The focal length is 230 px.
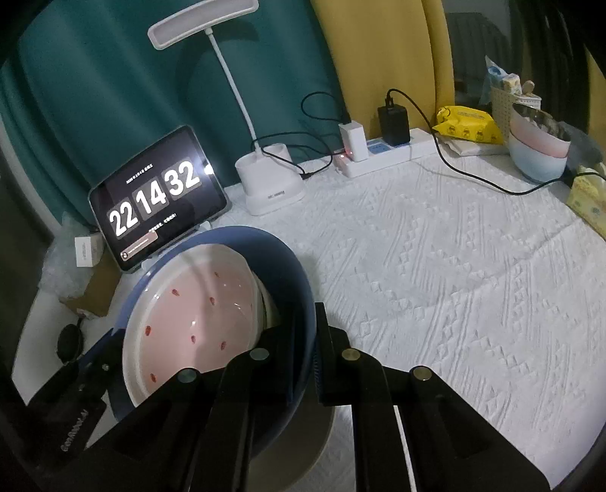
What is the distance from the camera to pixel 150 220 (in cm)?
34.6

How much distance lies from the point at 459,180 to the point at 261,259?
0.315 meters

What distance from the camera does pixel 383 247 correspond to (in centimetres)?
24.9

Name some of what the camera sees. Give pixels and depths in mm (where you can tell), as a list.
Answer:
- yellow tissue pack (587, 197)
- pink plate (197, 303): 171 mm
- blue bowl (273, 257): 143 mm
- power strip (379, 151): 348 mm

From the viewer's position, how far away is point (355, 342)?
0.187m

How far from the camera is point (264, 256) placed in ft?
0.488

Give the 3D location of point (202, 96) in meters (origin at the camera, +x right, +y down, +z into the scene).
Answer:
(-0.166, -0.257, 0.314)

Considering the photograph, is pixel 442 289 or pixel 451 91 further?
pixel 451 91

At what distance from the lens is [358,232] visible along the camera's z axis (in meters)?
0.276

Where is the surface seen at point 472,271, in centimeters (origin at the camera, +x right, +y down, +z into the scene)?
(17.5, 2.5, 18.9)

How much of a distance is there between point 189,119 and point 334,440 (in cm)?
50.7

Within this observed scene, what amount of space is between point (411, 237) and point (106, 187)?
497mm

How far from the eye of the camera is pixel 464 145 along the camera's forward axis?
307 mm

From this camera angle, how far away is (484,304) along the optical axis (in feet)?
0.535

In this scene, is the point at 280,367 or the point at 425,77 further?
the point at 425,77

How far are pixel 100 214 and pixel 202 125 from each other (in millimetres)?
257

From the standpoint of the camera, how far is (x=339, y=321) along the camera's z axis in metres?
0.207

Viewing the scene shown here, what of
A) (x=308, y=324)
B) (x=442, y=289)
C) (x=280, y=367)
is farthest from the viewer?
(x=442, y=289)
